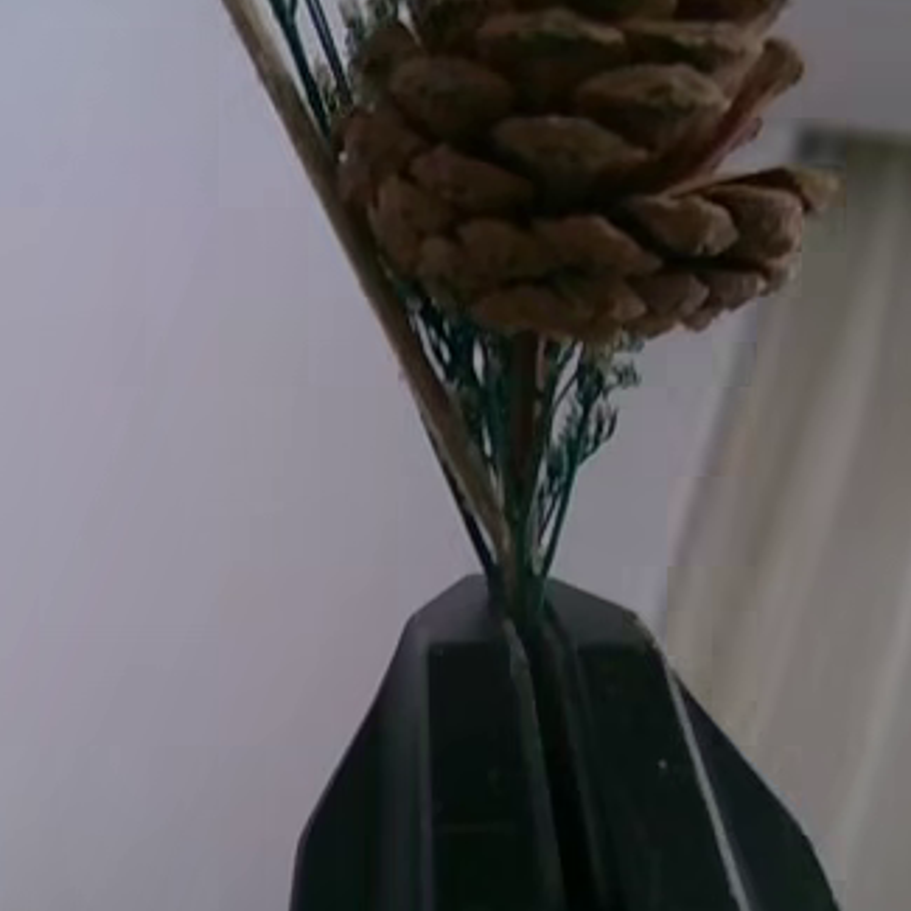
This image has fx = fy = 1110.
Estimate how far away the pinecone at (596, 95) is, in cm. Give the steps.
Physical span ≈ 3.5 cm
Edge pixels: (357, 95), (772, 95)
Span in pixels = 772 - 357 = 415 px
Distance = focal length · physical span / span in pixels = 1110 · 3.5 / 415 = 9.4 cm
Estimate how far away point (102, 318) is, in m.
0.794
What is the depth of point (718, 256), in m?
0.088
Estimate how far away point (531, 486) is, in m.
0.099
